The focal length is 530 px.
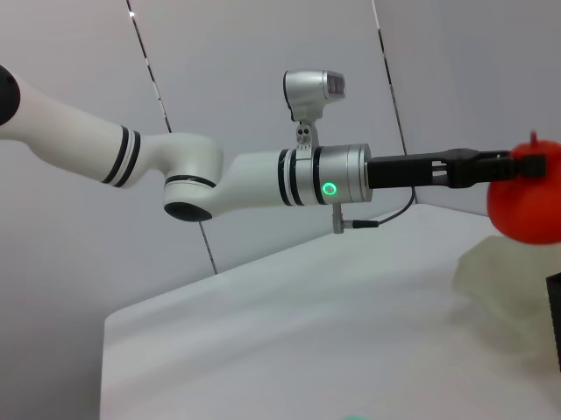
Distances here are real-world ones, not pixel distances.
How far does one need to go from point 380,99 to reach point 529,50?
0.358 m

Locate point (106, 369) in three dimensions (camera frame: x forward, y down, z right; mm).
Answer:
(662, 196, -222)

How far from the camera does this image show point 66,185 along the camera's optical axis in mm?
851

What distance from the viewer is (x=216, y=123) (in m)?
0.910

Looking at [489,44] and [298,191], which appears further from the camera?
[489,44]

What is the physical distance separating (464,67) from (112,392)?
63.8 centimetres

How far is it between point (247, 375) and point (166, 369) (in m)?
0.118

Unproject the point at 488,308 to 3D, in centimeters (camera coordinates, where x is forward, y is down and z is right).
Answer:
(46.3, 8.4, 17.5)

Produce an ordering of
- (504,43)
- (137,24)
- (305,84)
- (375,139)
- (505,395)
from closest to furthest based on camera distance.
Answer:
(505,395) < (305,84) < (504,43) < (137,24) < (375,139)

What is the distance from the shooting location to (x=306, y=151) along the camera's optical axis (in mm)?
520

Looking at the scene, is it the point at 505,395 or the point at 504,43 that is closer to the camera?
the point at 505,395

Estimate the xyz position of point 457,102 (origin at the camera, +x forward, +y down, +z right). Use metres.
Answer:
(0.822, -0.168, 0.262)

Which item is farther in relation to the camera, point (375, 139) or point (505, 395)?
point (375, 139)

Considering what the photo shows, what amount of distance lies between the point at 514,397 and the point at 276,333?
0.288 meters

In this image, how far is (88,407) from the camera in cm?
89.9

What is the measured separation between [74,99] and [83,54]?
0.071 m

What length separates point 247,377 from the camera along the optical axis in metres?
0.549

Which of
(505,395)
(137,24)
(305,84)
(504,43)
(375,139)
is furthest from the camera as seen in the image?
(375,139)

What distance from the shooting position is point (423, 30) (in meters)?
0.844

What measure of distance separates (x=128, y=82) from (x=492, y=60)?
1.800ft

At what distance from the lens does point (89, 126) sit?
0.537 meters

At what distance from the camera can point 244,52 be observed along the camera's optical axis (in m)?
0.906

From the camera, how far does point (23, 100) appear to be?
1.615ft
